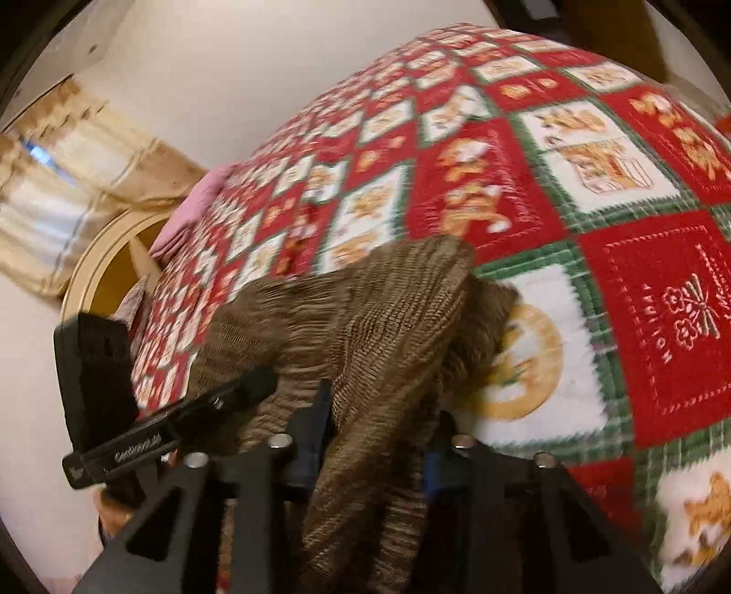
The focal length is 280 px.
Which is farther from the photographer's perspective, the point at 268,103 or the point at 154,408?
the point at 268,103

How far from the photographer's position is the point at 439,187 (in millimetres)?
173

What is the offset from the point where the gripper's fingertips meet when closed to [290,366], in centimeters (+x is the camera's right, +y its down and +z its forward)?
(-4.3, -0.7, 1.7)

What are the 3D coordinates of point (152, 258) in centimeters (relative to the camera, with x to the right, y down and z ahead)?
(-122.4, -30.6, 122.0)

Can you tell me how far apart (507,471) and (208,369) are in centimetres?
18.3

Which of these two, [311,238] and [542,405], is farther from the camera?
[311,238]

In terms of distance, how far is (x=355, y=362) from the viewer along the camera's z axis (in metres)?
0.101

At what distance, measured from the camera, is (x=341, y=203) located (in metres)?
0.250

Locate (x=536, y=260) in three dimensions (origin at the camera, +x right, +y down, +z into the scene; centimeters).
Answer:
(7.5, -2.4, 10.9)

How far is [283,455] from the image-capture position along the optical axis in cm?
7.1

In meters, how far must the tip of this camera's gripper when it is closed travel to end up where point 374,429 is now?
0.051

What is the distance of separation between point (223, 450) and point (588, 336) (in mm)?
190

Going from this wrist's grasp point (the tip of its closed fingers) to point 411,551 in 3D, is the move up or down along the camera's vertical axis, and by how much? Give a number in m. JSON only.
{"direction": "down", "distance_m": 0.042}

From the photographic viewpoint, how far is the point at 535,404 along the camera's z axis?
0.275 feet

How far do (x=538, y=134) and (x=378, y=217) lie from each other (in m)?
0.137

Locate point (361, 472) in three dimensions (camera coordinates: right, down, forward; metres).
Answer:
(-0.002, 0.047, 0.073)

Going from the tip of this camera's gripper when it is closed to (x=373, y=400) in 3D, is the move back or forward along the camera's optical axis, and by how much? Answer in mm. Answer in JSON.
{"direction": "back", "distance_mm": 43}

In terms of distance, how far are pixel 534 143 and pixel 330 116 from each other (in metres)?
0.524

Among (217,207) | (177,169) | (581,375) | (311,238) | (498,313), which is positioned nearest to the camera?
(581,375)

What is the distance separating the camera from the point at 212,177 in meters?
1.214

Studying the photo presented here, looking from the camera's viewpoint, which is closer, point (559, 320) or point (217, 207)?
point (559, 320)

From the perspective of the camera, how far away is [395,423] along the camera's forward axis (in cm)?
7.9

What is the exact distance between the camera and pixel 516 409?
0.286 feet

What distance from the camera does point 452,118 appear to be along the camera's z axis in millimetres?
211

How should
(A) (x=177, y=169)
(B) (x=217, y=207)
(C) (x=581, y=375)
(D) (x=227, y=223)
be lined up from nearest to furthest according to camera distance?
1. (C) (x=581, y=375)
2. (D) (x=227, y=223)
3. (B) (x=217, y=207)
4. (A) (x=177, y=169)

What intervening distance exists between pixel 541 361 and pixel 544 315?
19 mm

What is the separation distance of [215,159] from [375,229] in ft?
7.603
